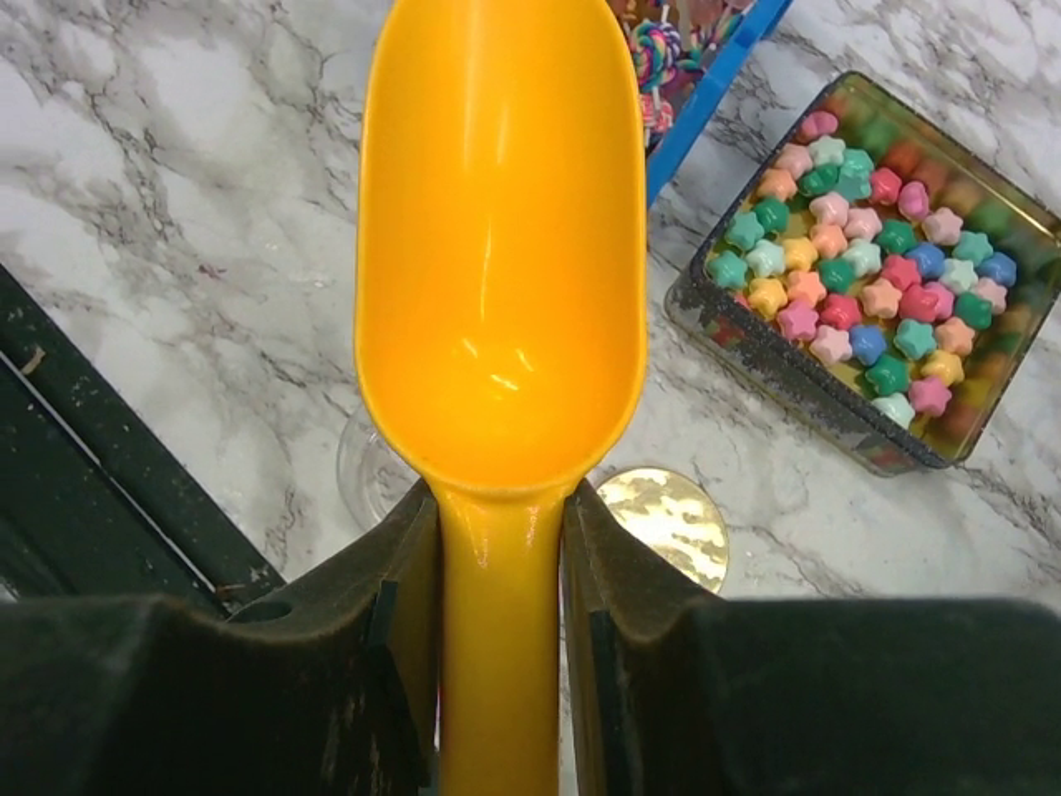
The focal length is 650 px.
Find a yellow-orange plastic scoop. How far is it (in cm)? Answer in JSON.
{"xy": [499, 327], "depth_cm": 14.0}
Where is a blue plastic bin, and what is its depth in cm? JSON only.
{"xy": [705, 106], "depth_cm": 29.4}
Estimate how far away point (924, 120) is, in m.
0.368
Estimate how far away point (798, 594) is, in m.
0.351
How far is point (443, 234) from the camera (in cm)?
14.1
